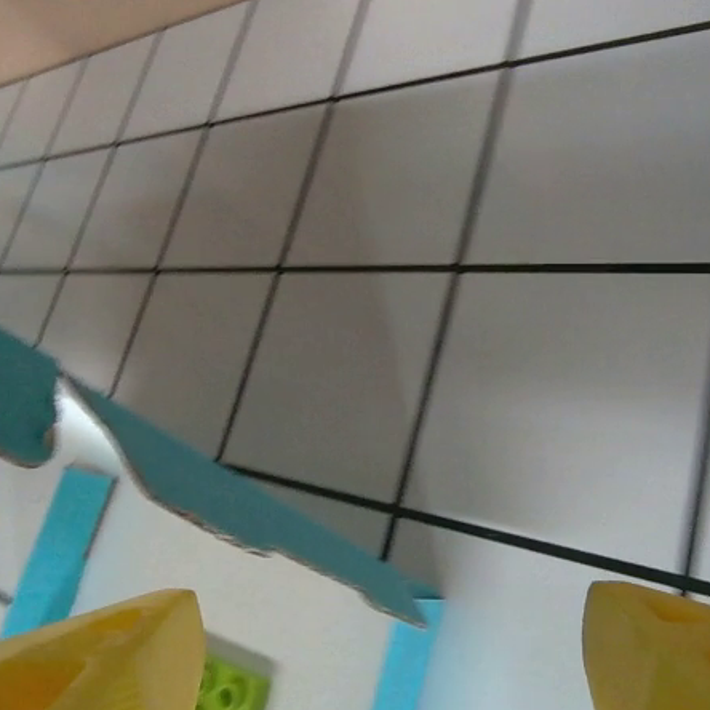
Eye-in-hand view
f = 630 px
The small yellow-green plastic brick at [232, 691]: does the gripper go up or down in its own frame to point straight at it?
down

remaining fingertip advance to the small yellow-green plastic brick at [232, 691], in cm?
9.5 cm

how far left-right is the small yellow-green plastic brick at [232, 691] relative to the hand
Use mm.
left 57 mm

